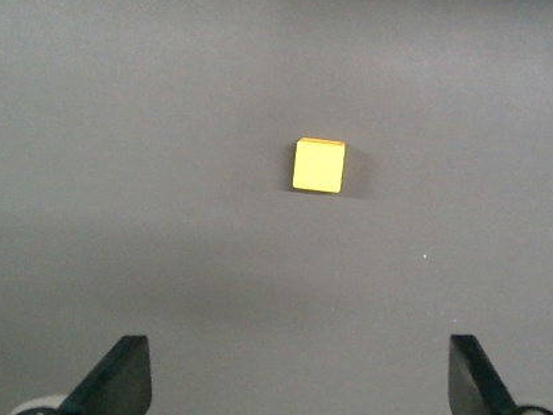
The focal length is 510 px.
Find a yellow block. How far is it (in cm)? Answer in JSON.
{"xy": [317, 169], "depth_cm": 53.6}
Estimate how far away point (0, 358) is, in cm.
63.2
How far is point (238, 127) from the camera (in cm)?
58.4
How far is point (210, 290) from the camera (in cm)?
61.0
